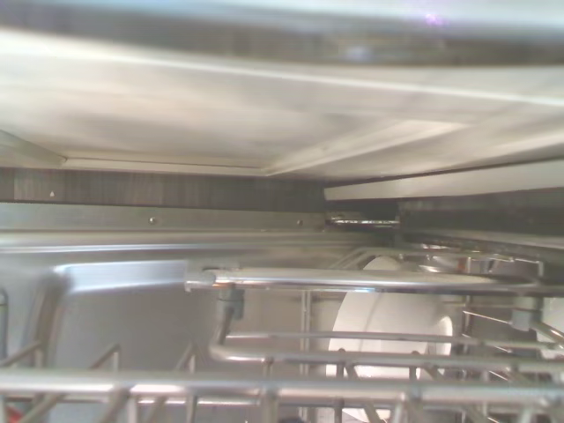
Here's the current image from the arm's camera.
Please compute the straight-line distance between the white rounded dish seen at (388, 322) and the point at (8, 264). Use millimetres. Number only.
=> 300
